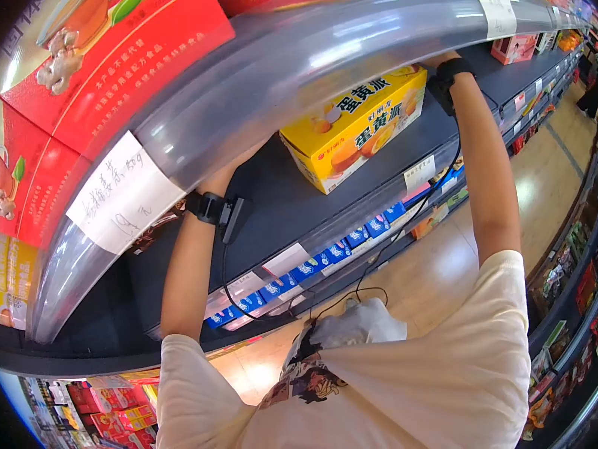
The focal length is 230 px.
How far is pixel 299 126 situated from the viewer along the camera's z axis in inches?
10.35

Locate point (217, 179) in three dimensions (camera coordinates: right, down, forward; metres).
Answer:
(-0.100, -0.053, 0.265)

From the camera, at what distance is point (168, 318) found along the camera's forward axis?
10.25 inches

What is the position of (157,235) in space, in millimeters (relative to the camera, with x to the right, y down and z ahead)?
(-296, 24, 417)

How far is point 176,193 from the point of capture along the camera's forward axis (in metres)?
0.10

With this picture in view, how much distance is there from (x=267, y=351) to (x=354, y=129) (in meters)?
1.57

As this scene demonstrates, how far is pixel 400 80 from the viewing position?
0.802 feet

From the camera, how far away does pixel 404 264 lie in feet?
4.14

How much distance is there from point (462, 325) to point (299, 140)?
0.914ft

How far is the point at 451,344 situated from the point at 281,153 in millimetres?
337

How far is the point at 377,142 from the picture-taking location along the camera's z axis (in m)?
0.32

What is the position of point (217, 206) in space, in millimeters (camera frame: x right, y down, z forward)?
(-102, -22, 277)

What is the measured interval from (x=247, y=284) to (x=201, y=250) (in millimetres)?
108

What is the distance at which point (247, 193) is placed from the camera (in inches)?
13.20

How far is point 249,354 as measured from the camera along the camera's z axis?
1.42 metres

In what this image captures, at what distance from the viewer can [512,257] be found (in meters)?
0.16
